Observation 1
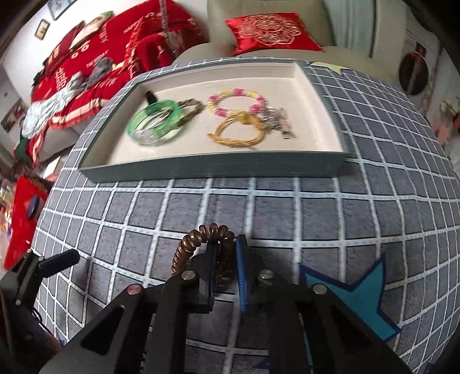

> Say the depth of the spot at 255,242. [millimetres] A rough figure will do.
128
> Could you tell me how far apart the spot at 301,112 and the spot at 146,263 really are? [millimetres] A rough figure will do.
234
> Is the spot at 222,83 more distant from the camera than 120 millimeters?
Yep
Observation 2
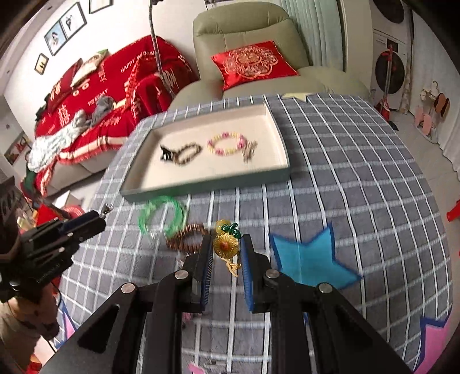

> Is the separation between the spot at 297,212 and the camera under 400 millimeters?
Yep
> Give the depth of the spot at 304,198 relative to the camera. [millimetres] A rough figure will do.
229
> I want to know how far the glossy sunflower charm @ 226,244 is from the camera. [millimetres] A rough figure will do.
127
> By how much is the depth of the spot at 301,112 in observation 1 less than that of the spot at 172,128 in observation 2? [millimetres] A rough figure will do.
212
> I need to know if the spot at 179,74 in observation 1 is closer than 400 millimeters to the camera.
Yep
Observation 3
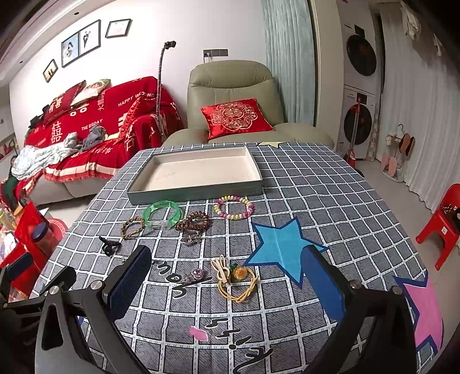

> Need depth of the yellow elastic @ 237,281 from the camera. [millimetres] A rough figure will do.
213
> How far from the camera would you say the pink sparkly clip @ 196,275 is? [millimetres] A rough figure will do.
214
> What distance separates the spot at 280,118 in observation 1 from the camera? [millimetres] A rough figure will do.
182
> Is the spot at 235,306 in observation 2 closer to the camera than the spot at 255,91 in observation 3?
Yep
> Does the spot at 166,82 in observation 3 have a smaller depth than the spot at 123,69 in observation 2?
Nope
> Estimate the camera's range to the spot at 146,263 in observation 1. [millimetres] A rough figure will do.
133
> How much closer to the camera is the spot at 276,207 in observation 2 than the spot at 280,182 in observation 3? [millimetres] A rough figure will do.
166
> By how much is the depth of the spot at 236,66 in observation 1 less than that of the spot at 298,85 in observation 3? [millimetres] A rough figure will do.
841
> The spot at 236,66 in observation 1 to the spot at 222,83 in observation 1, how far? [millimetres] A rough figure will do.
39
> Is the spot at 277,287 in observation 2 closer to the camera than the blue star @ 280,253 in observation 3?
Yep
